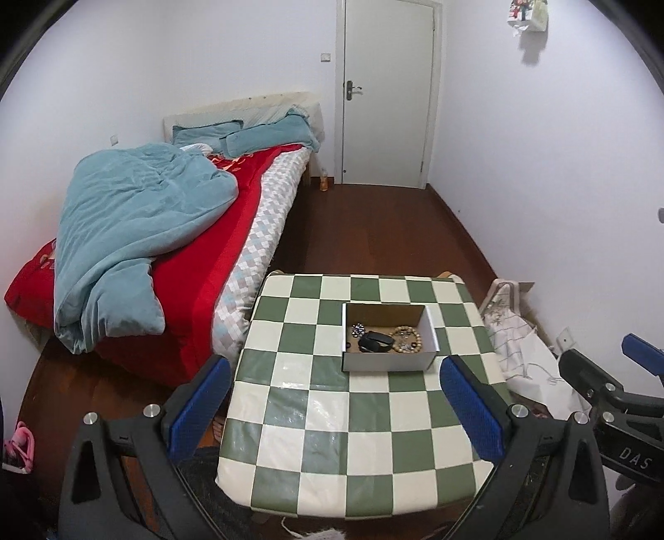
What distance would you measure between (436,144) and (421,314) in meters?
2.20

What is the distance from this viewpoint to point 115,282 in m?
0.45

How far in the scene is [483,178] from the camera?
1.36 meters

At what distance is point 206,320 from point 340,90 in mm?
2213

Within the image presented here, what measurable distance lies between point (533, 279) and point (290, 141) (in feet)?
6.17

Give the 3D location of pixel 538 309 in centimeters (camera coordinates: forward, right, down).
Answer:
(90.5, 95.5, 13.0)

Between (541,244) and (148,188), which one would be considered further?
(541,244)

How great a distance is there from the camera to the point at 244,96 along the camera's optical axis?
1781 mm

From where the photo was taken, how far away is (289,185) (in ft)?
4.10

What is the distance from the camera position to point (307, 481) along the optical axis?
31.8 cm

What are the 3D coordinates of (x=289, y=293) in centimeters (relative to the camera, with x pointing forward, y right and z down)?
(64.4, -11.4, 3.1)

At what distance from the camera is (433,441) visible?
0.37 meters

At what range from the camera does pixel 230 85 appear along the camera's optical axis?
168.9 cm

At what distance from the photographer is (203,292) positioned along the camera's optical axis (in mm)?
565

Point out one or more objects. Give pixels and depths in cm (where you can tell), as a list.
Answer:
- box [389,360]: 45.3 cm
- checkered bench [332,440]: 37.7 cm
- bead bracelet [407,339]
- door [386,92]: 178.6 cm
- bed [174,258]: 65.0 cm

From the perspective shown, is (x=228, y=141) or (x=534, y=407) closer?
(x=534, y=407)

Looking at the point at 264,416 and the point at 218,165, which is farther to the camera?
the point at 218,165

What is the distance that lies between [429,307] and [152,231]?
80.4cm
